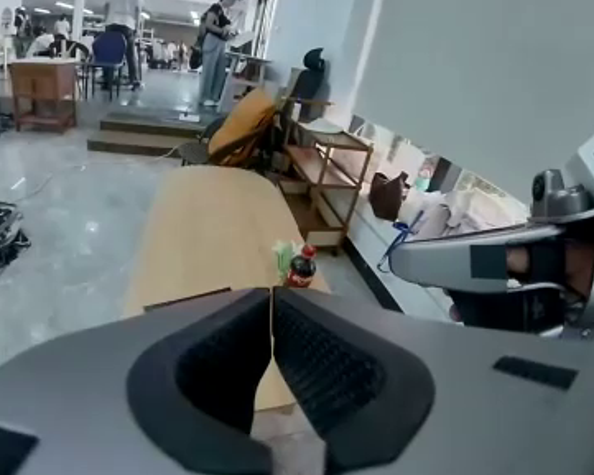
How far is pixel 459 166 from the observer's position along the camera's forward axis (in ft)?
3.530

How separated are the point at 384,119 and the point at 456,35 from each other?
0.679 m

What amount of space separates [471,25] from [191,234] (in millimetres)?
1578

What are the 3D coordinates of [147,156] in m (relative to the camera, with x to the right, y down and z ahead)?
(-1.365, -0.677, 1.958)

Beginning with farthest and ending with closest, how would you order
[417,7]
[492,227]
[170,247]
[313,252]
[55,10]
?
[55,10] > [417,7] > [492,227] > [170,247] > [313,252]

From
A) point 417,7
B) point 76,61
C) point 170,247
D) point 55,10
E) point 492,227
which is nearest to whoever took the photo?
point 170,247

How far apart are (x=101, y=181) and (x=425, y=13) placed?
2.467 m

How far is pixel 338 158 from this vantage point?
65.45 inches

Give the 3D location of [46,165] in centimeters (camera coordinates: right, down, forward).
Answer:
(-199.8, -44.3, 139.7)

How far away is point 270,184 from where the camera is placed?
1.133 metres

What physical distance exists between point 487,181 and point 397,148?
980 mm

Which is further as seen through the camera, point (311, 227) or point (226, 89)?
point (226, 89)

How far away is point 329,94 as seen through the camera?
5.484 ft

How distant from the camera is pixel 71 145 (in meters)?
1.716

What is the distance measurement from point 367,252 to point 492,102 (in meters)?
1.001

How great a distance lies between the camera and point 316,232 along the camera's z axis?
1467mm

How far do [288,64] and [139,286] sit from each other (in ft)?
9.055

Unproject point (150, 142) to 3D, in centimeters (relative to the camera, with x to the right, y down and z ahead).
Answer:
(-139.4, -84.9, 201.4)

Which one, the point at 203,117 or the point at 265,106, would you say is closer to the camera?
the point at 265,106

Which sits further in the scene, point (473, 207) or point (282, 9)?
point (282, 9)

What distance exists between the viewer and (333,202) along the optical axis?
5.554ft

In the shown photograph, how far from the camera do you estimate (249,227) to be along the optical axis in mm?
842

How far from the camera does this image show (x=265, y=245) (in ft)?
2.602
